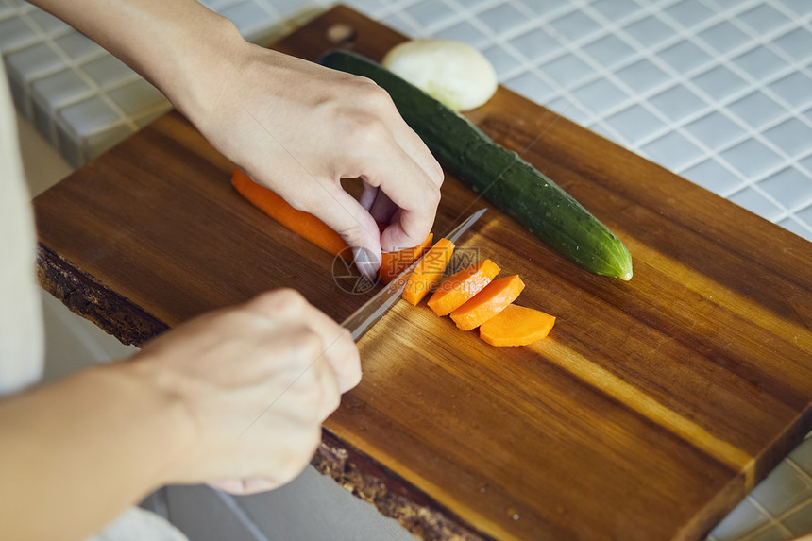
More than 27 cm between the camera and the white onion? Answer in JSON.
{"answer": true}
Find the depth of the kitchen knife. I need it in cm. Answer in JSON.
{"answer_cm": 56.1}
Depth of the green cucumber from the viewer? I need it in cm. Answer in JSON.
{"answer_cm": 60.3}
